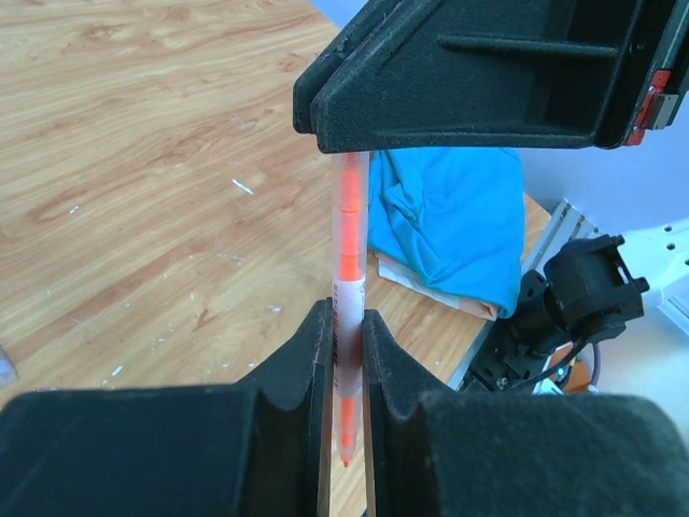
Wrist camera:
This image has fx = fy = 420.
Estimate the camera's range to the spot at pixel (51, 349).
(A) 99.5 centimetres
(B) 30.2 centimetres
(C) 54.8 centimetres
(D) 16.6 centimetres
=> B
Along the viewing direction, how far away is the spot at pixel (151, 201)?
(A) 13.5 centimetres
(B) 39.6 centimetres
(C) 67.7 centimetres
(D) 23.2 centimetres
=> B
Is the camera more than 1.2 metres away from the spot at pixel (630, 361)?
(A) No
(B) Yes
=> A
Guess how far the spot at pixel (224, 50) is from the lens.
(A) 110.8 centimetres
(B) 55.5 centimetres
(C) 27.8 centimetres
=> B
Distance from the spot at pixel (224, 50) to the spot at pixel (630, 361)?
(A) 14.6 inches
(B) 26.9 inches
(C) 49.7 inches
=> B
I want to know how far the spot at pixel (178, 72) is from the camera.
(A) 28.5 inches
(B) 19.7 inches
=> B
